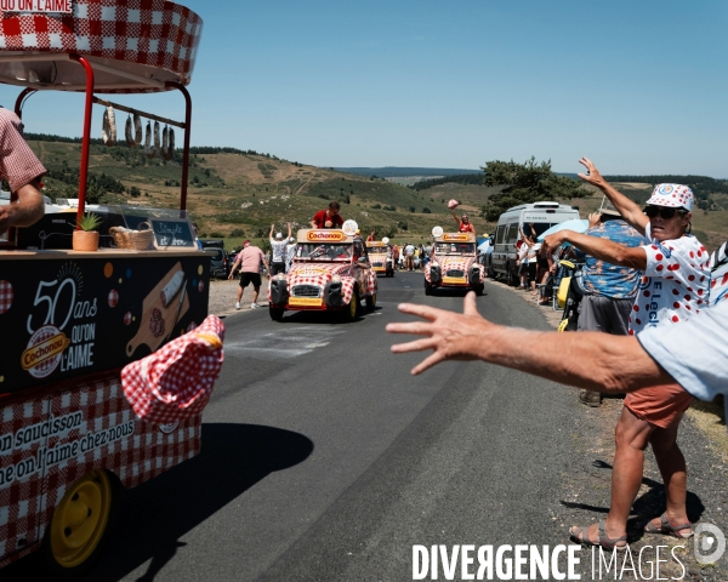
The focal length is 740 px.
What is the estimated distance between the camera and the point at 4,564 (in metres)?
3.18

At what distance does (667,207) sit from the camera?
4.23 m

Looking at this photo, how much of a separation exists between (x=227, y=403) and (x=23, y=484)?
4.56 meters

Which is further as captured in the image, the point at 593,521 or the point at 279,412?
the point at 279,412

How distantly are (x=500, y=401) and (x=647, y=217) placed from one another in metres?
3.52

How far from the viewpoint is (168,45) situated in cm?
426

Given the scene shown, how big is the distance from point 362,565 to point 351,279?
40.2 feet

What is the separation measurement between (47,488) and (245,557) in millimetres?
1169

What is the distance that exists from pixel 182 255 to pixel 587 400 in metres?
5.11

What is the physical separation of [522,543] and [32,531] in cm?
262

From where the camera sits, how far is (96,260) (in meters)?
3.69

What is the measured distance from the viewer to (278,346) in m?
12.1

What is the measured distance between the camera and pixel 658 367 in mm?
2006

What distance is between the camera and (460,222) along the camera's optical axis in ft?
83.0

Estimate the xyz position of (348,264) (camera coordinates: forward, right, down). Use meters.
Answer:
(16.56, -0.34, -0.58)

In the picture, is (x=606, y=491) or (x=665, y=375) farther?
(x=606, y=491)

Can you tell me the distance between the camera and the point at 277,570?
3898 millimetres

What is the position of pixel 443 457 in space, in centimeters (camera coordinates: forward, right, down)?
(593, 64, 134)

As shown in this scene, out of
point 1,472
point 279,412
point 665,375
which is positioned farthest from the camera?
point 279,412

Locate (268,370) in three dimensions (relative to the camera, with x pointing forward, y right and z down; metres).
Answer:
(9.80, -1.26, 1.05)

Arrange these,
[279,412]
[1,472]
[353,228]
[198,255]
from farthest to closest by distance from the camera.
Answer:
[353,228], [279,412], [198,255], [1,472]

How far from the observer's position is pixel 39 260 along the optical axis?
328 centimetres

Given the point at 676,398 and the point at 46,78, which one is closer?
the point at 676,398
